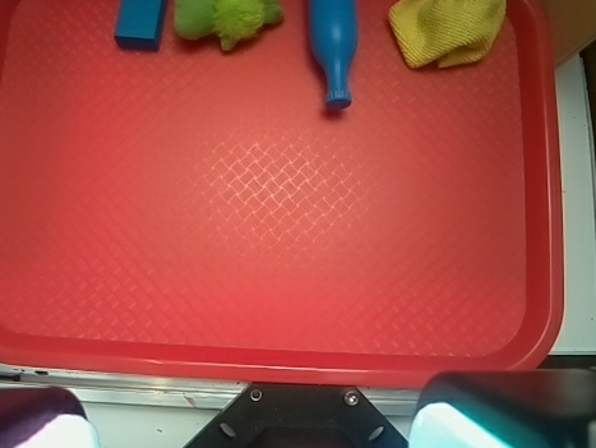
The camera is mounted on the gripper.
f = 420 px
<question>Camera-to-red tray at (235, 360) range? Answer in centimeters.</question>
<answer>25.4 centimeters</answer>
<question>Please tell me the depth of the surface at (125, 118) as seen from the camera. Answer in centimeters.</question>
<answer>28.1 centimeters</answer>
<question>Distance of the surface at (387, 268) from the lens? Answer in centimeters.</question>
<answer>28.4 centimeters</answer>
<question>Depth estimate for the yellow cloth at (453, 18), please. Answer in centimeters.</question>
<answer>28.3 centimeters</answer>
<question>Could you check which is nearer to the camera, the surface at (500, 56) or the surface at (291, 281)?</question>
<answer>the surface at (291, 281)</answer>
